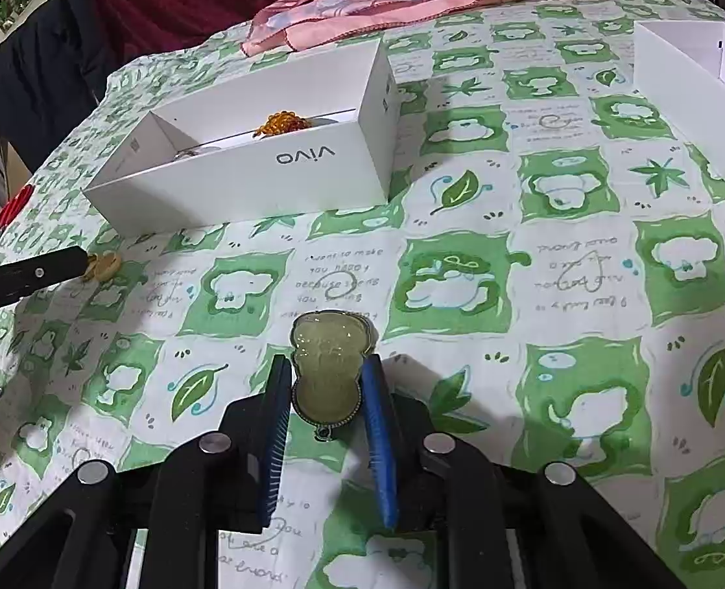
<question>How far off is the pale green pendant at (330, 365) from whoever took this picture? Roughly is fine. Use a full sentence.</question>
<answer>From the lens, the pale green pendant at (330, 365) is about 120 millimetres away.</answer>
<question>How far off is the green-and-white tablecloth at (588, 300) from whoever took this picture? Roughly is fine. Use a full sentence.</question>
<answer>From the lens, the green-and-white tablecloth at (588, 300) is about 120 millimetres away.</answer>
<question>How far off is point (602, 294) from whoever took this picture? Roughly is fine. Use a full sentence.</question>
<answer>From the lens, point (602, 294) is about 119 millimetres away.</answer>
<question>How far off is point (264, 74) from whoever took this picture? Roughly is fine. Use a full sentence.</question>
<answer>From the lens, point (264, 74) is about 221 millimetres away.</answer>
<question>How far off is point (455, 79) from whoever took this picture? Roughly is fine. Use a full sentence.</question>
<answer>From the lens, point (455, 79) is about 227 millimetres away.</answer>
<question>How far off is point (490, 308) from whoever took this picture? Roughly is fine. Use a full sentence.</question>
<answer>From the lens, point (490, 308) is about 131 millimetres away.</answer>
